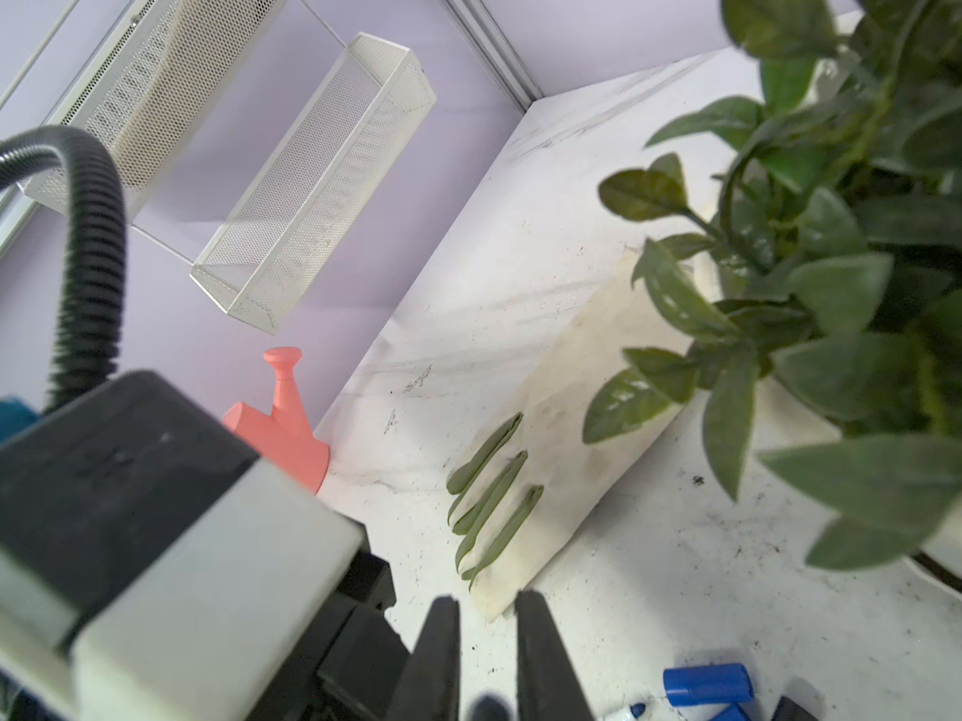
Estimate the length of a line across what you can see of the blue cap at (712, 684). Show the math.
True span ≈ 3.4 cm
Endpoints: (665, 689), (749, 681)
Apparent span = √((749 - 665)² + (689 - 681)²) = 84 px
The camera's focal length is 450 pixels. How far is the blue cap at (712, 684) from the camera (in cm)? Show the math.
Depth = focal length · true span / apparent span = 450 · 3.4 / 84 = 18.2 cm
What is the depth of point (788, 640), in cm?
18.9
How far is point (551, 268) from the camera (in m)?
0.435
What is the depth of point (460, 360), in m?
0.468
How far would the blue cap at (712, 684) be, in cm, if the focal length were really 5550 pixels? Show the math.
Depth = focal length · true span / apparent span = 5550 · 3.4 / 84 = 224.6 cm
